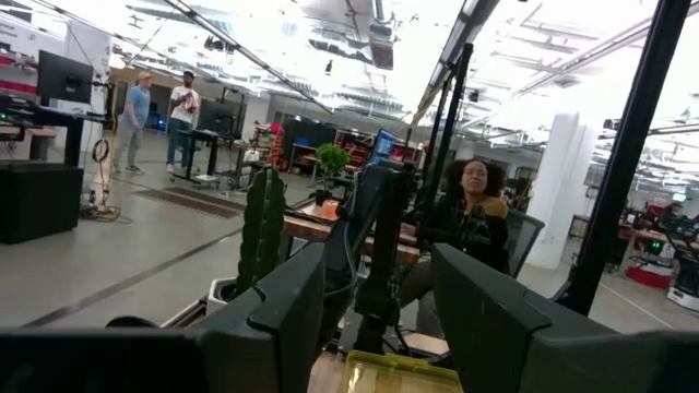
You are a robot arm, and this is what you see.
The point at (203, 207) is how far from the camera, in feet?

16.4

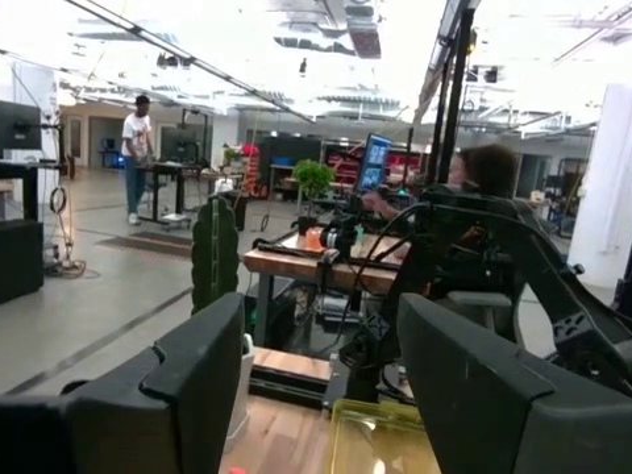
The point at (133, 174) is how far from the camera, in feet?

18.4

